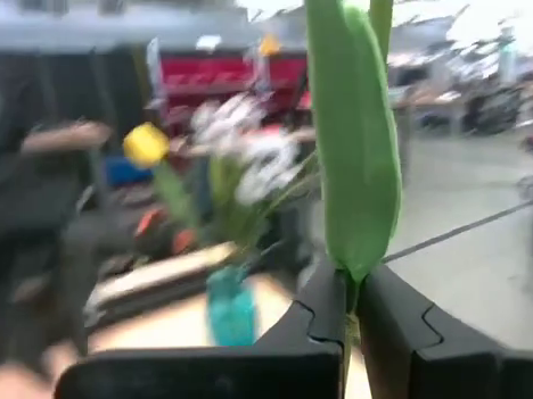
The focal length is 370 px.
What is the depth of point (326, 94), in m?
0.077
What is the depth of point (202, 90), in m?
3.796
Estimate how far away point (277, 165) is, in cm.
37.8
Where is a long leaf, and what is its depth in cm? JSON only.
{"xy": [352, 136], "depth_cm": 7.9}
